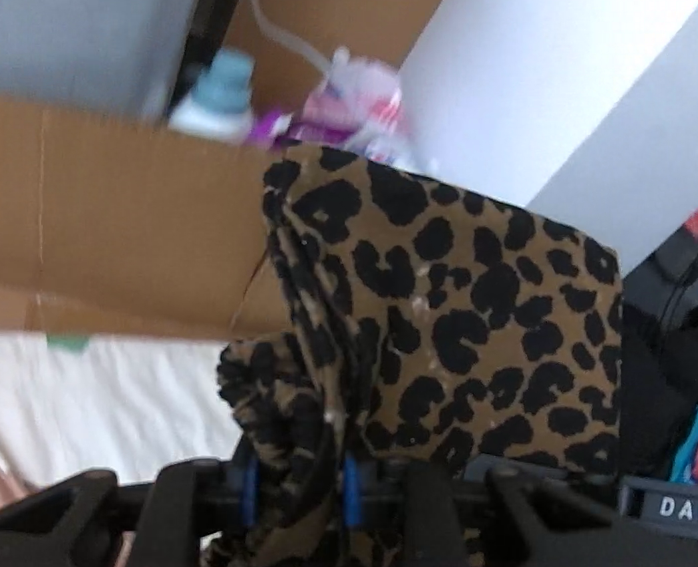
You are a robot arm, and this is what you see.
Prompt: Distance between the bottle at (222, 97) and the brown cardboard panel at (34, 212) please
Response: 18.9cm

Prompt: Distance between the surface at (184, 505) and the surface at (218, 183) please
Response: 30.8cm

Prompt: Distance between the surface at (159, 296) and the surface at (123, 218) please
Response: 9.7cm

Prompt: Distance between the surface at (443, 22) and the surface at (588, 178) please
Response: 27.8cm

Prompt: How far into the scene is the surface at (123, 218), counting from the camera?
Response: 36.1cm

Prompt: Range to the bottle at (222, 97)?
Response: 39.9cm

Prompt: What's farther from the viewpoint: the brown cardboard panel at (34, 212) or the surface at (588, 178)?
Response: The surface at (588, 178)

